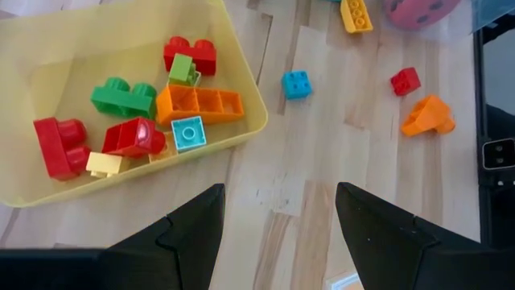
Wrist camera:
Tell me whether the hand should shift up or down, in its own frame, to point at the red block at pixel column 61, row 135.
down

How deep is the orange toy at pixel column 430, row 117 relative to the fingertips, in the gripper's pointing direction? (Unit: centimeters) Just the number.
26.9

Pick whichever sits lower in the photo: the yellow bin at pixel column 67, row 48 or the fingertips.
the fingertips

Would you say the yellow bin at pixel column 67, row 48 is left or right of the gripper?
left

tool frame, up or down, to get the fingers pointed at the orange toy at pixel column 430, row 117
down

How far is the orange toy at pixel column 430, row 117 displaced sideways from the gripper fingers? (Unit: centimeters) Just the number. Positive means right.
23.4

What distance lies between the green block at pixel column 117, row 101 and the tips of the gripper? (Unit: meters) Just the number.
0.257

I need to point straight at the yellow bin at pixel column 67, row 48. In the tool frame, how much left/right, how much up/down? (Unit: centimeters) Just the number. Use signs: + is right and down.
(-24.6, -6.1)

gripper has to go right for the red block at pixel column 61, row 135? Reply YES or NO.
NO

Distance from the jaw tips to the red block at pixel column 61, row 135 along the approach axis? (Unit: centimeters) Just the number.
16.7

